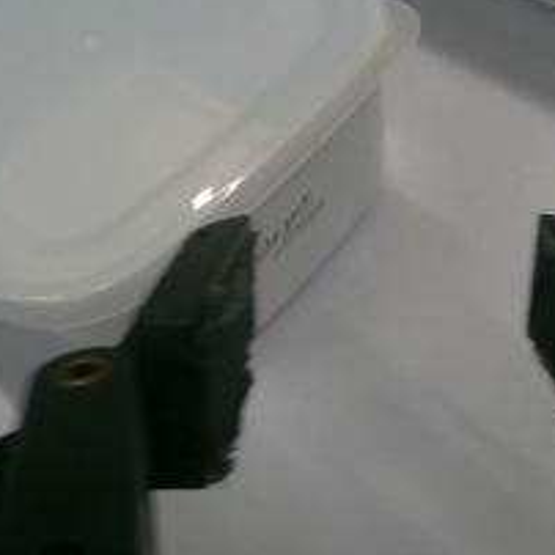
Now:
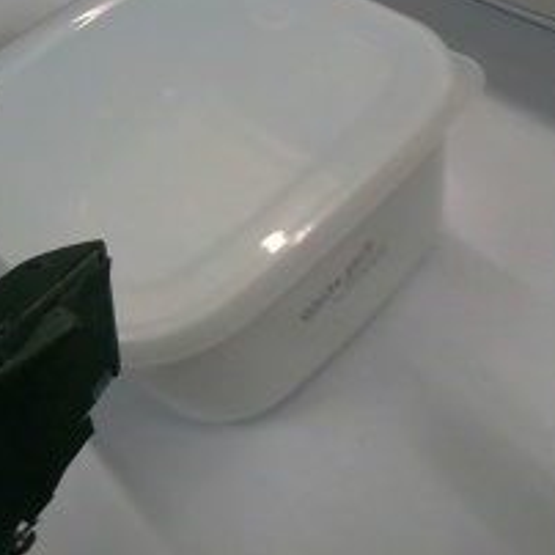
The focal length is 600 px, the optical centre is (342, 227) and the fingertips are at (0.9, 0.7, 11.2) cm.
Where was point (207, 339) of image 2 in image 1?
[136, 298]
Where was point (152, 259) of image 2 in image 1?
[77, 218]
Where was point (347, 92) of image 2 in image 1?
[278, 40]
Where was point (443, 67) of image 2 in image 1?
[378, 13]
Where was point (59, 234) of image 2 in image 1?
out of view
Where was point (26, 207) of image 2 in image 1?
out of view
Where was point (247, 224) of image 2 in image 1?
[174, 180]
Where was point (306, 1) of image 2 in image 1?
out of view
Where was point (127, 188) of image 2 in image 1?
[46, 145]
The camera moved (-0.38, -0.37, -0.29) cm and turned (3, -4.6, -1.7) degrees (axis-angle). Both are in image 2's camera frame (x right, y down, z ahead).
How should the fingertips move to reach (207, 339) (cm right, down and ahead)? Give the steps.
Same point in image 1: (136, 298)
Lens distortion: small
Without the rotation = (136, 298) rotated by (-3, 4.6, 1.7) degrees = (185, 323)
Shift in x = 185 - 207 = -22 px
Pixels from centre = 185 - 342 = -157 px
Depth = (focal length × move right - pixels from centre × move ahead) / shift = (600 × (-0.38) - (-157) × (-0.29)) / (-22) = (-228 - 45.53) / (-22) = -273.53 / (-22) = 12.4 cm
Right of the camera = (x - centre x) × depth / focal length = (207 - 342) × 12.4 / 600 = -2.8 cm
Down from the camera = (y - centre y) × depth / focal length = (339 - 227) × 12.4 / 600 = 2.3 cm
From the fingertips = (right, down, depth) - fingertips = (-2.8, 2.3, 12.4) - (0.9, 0.7, 11.2) = (-3.7, 1.6, 1.2) cm
Between the fingers? no
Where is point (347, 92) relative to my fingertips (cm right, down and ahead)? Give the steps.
Same point in image 1: (278, 40)
Lens distortion: small
Without the rotation = (278, 40) rotated by (-3, 4.6, 1.7) degrees = (332, 74)
Shift in y = 74 - 92 = -18 px
Pixels from centre = 74 - 227 = -153 px
Depth = (focal length × move down - pixels from centre × move ahead) / shift = (600 × (-0.37) - (-153) × (-0.29)) / (-18) = (-222 - 44.37) / (-18) = -266.37 / (-18) = 14.8 cm
Right of the camera = (x - centre x) × depth / focal length = (347 - 342) × 14.8 / 600 = 0.1 cm
Down from the camera = (y - centre y) × depth / focal length = (92 - 227) × 14.8 / 600 = -3.3 cm
From the fingertips = (right, down, depth) - fingertips = (0.1, -3.3, 14.8) - (0.9, 0.7, 11.2) = (-0.8, -4.0, 3.6) cm
Between the fingers? no
